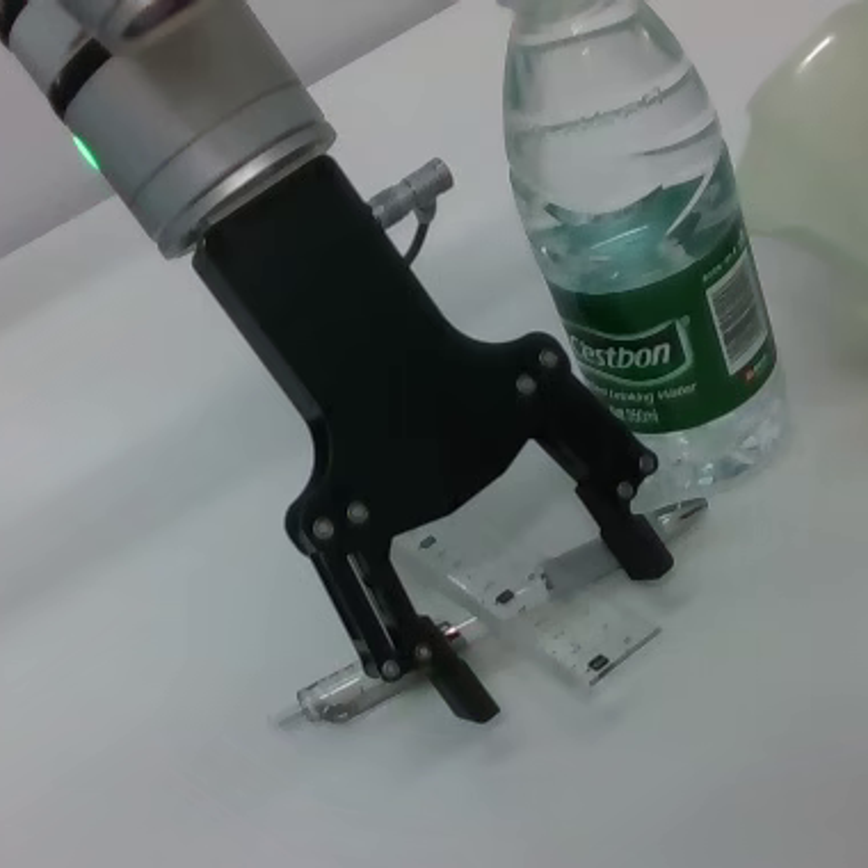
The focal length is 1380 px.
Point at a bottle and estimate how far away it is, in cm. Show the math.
Position in the image: (613, 135)
Opposite edges: (540, 265), (739, 205)
Size in the image = √((739 − 540)² + (265 − 205)²) = 208 px
Real size ≈ 5.6 cm
Depth = focal length × real size ÷ size in the image = 1380 × 5.6 ÷ 208 = 37.2 cm
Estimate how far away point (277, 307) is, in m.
0.324
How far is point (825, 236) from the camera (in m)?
0.428
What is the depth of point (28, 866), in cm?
41.9
